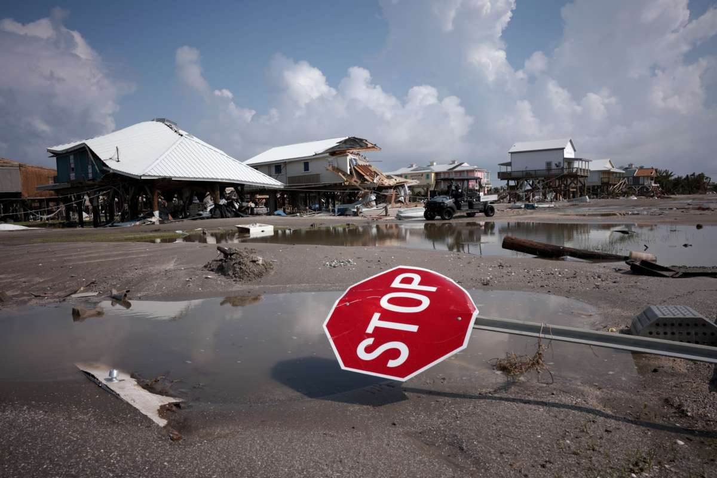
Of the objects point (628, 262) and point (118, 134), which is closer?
point (628, 262)

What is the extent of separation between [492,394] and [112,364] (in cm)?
410

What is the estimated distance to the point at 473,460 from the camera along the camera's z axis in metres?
2.77

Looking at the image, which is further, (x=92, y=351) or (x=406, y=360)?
(x=92, y=351)

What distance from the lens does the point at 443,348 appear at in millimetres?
3535

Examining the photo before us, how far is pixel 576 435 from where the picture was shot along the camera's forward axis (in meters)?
3.02

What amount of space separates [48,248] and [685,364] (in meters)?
15.7

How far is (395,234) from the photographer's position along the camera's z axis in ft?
66.2

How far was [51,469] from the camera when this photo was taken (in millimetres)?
2717

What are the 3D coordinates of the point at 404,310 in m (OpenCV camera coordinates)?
(0.42, 0.64, 3.83)

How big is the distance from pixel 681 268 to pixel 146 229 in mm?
23336

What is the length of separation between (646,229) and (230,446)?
2146cm

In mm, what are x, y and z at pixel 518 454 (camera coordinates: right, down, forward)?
(1060, 1423, 2822)

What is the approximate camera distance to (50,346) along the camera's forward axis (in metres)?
5.48

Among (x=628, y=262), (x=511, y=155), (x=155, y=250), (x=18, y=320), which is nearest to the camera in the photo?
(x=18, y=320)

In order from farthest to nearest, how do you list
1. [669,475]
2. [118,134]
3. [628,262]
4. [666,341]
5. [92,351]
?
1. [118,134]
2. [628,262]
3. [92,351]
4. [666,341]
5. [669,475]

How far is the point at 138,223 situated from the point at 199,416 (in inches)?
1071

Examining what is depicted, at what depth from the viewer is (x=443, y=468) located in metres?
2.69

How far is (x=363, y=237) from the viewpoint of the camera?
19016 millimetres

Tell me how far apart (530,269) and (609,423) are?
6.58 meters

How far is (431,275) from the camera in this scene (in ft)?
13.3

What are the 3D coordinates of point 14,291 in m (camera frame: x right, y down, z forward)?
(-6.85, 1.05, 8.51)

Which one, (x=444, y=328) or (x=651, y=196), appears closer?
(x=444, y=328)
